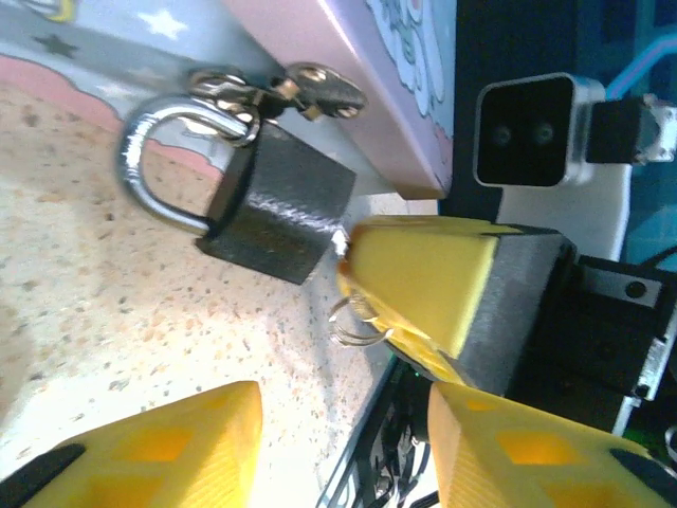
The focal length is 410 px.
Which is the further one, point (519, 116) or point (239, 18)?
point (519, 116)

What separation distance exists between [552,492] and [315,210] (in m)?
0.07

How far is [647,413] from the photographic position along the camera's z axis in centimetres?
20.6

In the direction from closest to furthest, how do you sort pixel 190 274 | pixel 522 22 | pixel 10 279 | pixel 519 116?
pixel 10 279
pixel 190 274
pixel 519 116
pixel 522 22

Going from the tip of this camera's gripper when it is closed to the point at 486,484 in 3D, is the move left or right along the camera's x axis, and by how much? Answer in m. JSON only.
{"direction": "right", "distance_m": 0.020}

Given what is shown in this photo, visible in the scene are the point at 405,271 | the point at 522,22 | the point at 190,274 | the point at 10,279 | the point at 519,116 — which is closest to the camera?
the point at 10,279

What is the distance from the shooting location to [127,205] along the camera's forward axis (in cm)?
11.1

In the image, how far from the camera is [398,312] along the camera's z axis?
11.0cm

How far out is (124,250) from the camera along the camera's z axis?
11.0cm

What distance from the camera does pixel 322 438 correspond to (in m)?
0.22

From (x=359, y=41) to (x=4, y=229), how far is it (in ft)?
0.26

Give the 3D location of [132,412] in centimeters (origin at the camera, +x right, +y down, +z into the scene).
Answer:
(-5.6, 4.4, 11.2)

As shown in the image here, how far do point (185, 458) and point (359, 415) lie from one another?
0.23 meters

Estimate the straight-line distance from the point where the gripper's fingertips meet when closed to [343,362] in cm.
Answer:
15.7

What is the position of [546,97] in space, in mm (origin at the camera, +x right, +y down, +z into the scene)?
(79, -59, 155)

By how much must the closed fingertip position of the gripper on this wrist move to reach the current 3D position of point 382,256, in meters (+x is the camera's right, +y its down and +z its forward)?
(0.011, -0.033, 0.018)

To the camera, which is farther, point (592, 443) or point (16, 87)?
point (16, 87)

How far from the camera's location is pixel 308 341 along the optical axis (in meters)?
0.21

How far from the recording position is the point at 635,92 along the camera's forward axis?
483 millimetres

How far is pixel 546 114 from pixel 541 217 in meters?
0.04

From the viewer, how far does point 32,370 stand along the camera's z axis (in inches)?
3.49

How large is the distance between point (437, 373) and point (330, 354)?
0.359 ft

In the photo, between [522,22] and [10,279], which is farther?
[522,22]

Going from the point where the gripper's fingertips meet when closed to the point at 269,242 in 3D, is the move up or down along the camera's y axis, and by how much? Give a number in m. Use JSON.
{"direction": "up", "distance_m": 0.037}

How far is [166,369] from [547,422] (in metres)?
0.10

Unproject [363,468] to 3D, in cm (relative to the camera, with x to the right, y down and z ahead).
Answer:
(1.6, 13.8, 26.4)

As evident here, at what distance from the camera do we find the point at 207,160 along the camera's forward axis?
13.1 cm
